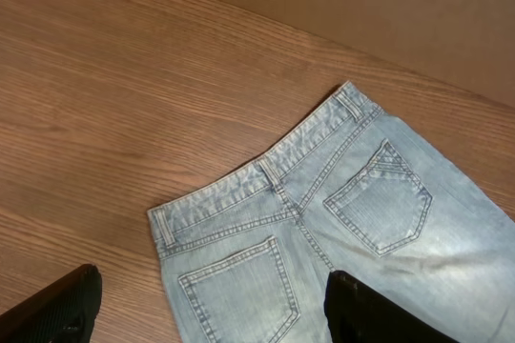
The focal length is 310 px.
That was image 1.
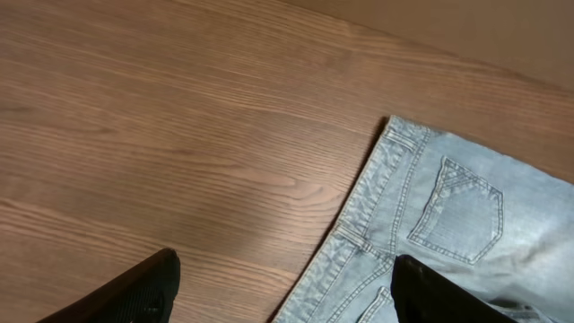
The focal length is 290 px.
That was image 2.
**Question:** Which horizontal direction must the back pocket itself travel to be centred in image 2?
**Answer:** left

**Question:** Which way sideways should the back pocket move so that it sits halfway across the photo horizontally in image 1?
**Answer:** left

